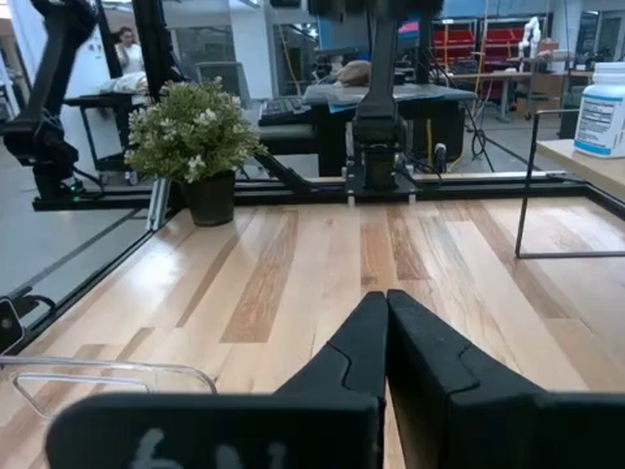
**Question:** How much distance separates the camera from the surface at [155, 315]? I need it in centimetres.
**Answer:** 45.8 cm

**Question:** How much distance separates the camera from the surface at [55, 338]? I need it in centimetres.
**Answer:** 43.4 cm

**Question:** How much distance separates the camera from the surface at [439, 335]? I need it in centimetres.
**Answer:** 7.7 cm

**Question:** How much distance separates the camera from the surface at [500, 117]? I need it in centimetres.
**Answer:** 375.3 cm

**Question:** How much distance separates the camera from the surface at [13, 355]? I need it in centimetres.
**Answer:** 40.1 cm

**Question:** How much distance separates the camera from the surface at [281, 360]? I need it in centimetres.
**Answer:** 37.7 cm

